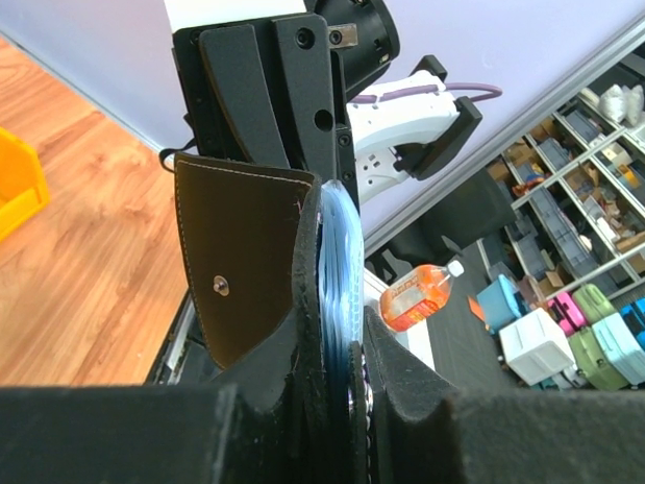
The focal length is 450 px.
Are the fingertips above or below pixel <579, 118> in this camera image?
Below

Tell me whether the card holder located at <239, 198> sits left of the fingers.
Yes

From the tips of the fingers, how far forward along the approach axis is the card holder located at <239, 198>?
Roughly 2.7 centimeters

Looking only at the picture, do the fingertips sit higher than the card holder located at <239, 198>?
No

